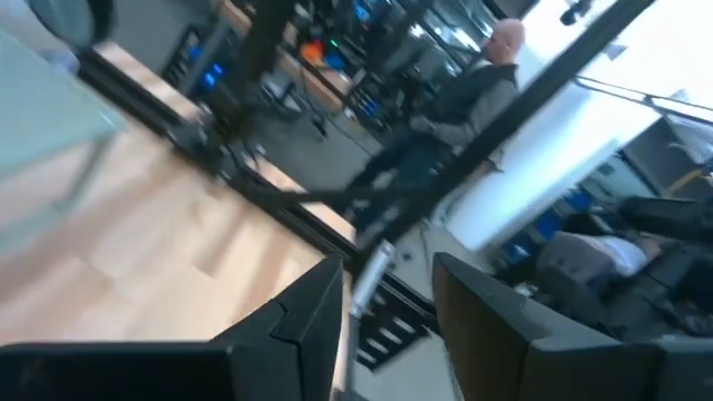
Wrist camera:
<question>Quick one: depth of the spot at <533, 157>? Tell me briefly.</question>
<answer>Approximately 3.97 meters.</answer>
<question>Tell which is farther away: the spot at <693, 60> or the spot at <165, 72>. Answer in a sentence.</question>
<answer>The spot at <693, 60>, it's more distant.</answer>
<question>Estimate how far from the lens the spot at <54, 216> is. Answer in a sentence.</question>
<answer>The depth is 0.39 meters.</answer>
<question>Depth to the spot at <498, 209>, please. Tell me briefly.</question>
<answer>Depth: 4.30 meters.</answer>
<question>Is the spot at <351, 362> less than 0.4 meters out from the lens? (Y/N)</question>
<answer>N</answer>
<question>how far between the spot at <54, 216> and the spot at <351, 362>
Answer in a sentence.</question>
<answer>I'd say 0.43 meters.</answer>
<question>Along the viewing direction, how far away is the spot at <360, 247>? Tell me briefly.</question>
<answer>0.76 meters from the camera.</answer>
